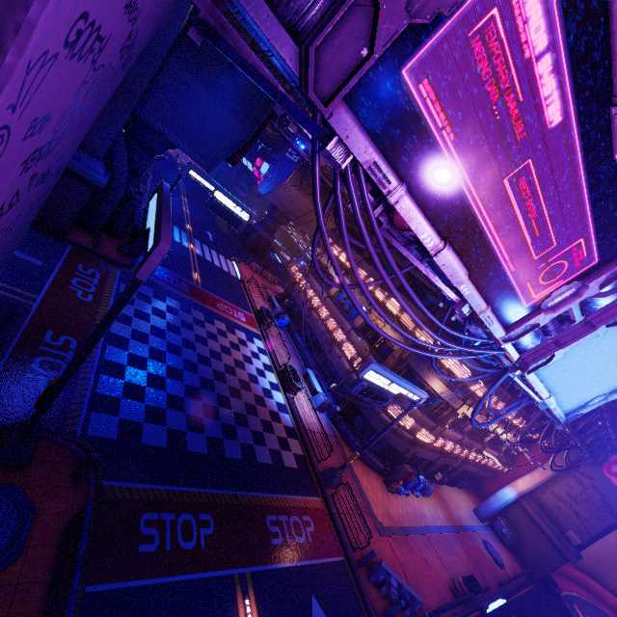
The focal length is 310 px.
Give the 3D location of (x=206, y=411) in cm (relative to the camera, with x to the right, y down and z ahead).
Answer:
(-484, 489, 1468)

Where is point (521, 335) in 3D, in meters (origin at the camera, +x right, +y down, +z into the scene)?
(4.98, 0.62, 7.22)

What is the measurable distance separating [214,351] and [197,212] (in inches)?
1156

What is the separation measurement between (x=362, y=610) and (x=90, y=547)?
10773mm

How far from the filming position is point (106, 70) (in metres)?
3.63

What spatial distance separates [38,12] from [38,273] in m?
16.4

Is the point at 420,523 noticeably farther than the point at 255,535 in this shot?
Yes

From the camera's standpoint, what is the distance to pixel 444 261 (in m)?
4.92

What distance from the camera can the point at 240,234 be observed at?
157ft

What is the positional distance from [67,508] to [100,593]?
2.18 m

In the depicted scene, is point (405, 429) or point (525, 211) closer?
point (525, 211)

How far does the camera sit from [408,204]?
4117 millimetres

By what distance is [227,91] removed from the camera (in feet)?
52.4

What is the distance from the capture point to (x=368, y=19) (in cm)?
279

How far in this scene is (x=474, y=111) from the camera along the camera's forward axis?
11.9 ft

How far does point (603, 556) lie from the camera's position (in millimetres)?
35562

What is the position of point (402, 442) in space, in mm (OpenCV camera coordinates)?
(6298, 9012, 20672)

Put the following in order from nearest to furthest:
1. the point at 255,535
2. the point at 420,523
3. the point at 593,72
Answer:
the point at 593,72
the point at 255,535
the point at 420,523

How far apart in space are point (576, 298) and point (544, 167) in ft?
12.4

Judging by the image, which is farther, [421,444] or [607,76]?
[421,444]

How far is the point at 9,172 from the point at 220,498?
12432 millimetres

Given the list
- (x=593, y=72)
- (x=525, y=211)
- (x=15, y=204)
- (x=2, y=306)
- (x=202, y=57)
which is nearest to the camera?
(x=15, y=204)

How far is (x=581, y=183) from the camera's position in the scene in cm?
474
